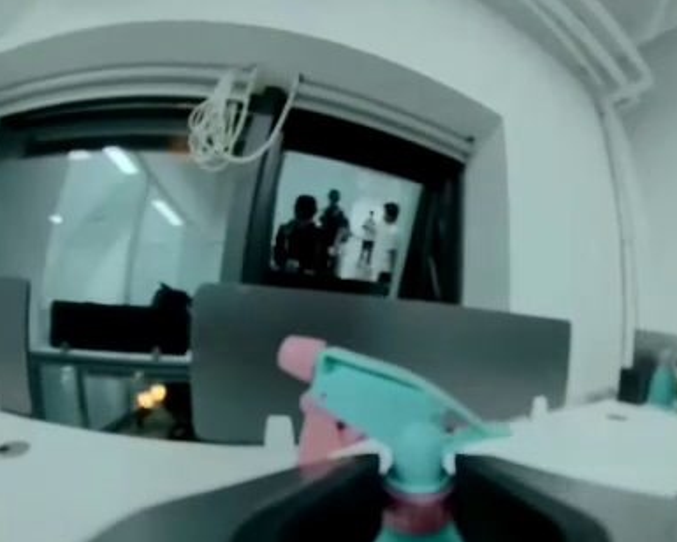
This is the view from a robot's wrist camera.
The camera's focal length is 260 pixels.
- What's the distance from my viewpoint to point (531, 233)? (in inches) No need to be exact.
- Relative to the camera, point (531, 233) sits at a depth of 29 in.
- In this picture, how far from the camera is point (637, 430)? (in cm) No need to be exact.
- The camera is separated from point (637, 430) by 26 cm.
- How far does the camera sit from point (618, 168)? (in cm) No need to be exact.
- The depth of point (618, 168) is 103 cm.
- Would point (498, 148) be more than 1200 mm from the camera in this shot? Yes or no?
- No
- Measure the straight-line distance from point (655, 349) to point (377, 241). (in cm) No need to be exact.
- In the real scene, point (655, 349) and point (377, 241) are separated by 125 cm, point to point.
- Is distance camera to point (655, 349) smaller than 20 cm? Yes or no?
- No
